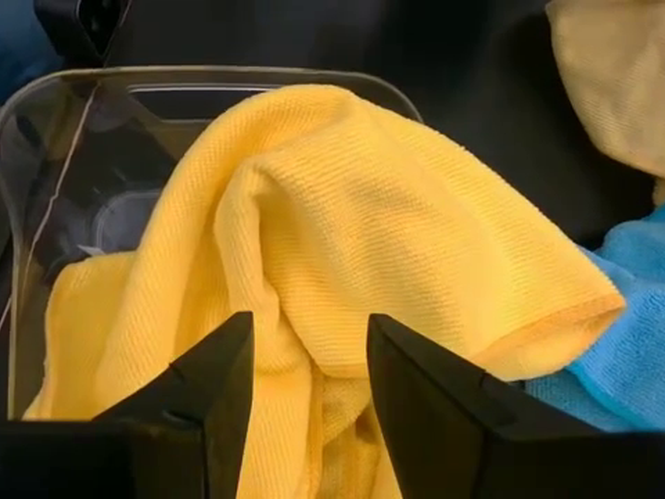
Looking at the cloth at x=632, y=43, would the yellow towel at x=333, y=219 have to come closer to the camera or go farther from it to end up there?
farther

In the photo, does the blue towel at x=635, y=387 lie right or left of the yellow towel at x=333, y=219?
right

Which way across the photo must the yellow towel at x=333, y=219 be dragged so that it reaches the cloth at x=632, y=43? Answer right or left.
right

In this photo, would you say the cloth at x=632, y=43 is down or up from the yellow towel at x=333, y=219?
up

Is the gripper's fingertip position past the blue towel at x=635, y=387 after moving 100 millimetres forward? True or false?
true

